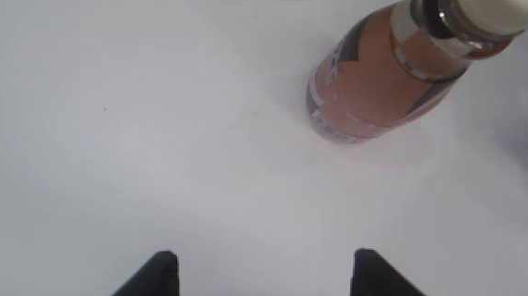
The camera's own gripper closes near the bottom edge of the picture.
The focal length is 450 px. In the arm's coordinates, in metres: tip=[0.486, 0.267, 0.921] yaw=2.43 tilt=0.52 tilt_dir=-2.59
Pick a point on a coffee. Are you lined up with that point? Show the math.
Coffee: pixel (387, 67)
Spot straight below the gripper: (218, 249)
Offset right in the image ≈ 0.062 m
Offset up in the image ≈ 0.081 m
Image right, in the arm's axes = (cos(yaw), sin(yaw)) = (cos(2.43), sin(2.43)) = (-0.757, 0.653)
Image up, in the arm's axes = (-sin(yaw), cos(yaw)) = (-0.653, -0.757)
Move = offset right × image right + offset up × image up = 0.062 × (-0.757, 0.653) + 0.081 × (-0.653, -0.757) = (-0.100, -0.021) m
New position = tip + move = (0.486, 0.267) + (-0.100, -0.021) = (0.386, 0.246) m
Distance to move = √((-0.100)² + (-0.021)²) = 0.102 m
Lined up (within 0.02 m)? 0.102 ≥ 0.02, so no
